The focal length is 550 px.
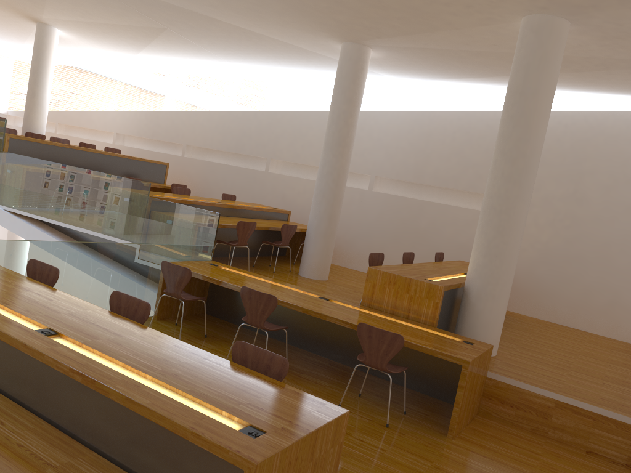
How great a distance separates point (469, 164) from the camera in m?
8.43

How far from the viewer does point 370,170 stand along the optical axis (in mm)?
9271

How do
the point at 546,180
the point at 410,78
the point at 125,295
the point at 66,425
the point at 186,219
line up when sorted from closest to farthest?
the point at 66,425, the point at 125,295, the point at 186,219, the point at 546,180, the point at 410,78

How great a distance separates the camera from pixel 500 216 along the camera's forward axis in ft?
16.6

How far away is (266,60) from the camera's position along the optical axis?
9.57 meters

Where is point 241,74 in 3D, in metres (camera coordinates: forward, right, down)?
(10.86, -1.48, -3.21)

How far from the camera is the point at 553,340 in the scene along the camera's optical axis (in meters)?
6.53

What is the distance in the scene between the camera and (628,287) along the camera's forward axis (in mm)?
7323

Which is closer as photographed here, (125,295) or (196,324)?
(125,295)

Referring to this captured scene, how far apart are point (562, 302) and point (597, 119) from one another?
2588 mm

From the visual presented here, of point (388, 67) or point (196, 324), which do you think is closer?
point (196, 324)

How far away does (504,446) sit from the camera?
13.4 feet

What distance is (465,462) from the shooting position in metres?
3.70

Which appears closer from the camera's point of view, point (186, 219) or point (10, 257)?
point (10, 257)

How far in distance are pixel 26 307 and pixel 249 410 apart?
67.7 inches

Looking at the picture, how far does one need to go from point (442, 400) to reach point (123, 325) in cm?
288

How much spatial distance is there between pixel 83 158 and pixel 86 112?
4.68m

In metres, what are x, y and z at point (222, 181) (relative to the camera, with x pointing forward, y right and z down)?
(10.89, -1.85, -1.09)

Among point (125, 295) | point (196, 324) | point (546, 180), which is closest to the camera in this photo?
point (125, 295)

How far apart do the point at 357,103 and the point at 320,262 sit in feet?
7.36

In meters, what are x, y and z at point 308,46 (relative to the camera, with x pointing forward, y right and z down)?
(8.24, -0.11, -2.87)

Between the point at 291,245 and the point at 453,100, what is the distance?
11.7ft

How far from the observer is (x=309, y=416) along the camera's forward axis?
250 centimetres
